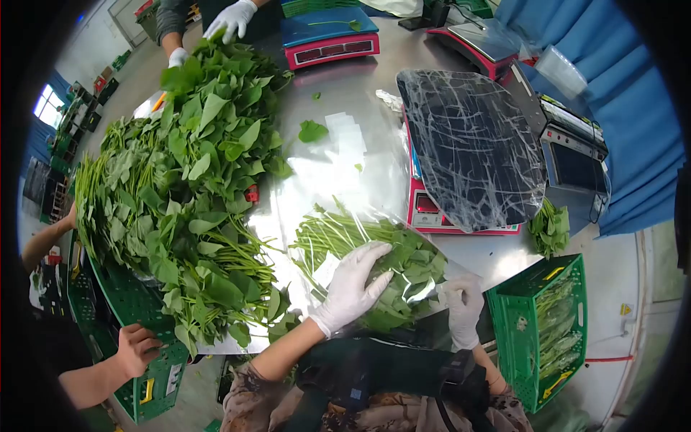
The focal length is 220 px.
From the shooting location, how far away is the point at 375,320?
1.067 ft

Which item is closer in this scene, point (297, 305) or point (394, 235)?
point (394, 235)

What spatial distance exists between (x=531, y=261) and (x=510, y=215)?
22.2cm

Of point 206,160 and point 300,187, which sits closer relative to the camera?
point 206,160

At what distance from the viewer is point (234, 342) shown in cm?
39.6

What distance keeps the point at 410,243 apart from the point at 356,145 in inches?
10.53

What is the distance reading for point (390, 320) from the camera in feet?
1.045

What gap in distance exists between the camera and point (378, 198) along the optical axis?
46.4 cm

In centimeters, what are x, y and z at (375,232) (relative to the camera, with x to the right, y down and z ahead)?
(3.7, 2.9, 41.3)

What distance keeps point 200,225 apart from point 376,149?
0.410 meters

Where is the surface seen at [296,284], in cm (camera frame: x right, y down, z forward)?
(-12.7, 14.2, 44.3)

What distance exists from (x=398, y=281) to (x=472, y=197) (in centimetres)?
20.8

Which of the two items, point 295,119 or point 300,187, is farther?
point 295,119

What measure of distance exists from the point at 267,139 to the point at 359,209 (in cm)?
26.9

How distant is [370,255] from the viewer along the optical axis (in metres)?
0.327

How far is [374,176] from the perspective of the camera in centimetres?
47.1

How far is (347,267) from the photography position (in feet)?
1.082

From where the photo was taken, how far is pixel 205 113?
11.99 inches

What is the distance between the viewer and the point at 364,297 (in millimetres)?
305

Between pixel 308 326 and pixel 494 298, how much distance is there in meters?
0.704

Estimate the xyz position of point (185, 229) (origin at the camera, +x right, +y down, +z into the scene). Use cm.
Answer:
(-32.7, 2.4, 33.2)

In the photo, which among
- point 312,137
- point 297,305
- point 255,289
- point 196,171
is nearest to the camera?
point 196,171

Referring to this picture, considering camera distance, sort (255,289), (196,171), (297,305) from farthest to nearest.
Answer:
(297,305) → (255,289) → (196,171)
